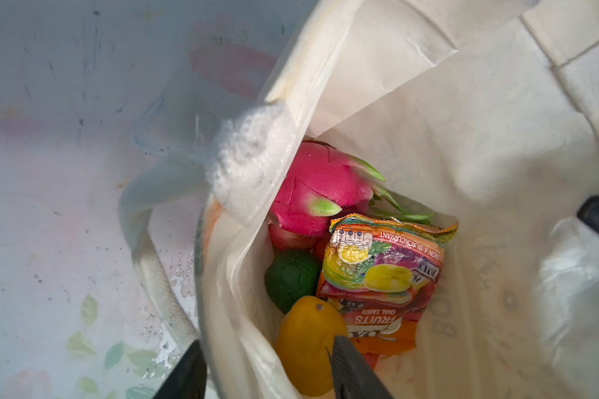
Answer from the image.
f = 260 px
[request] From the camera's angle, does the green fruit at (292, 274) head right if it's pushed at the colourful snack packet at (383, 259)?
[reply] yes
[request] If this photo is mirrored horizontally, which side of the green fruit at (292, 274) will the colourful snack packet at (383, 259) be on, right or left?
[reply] left
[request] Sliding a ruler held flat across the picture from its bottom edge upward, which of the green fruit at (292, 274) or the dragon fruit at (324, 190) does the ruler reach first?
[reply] the green fruit
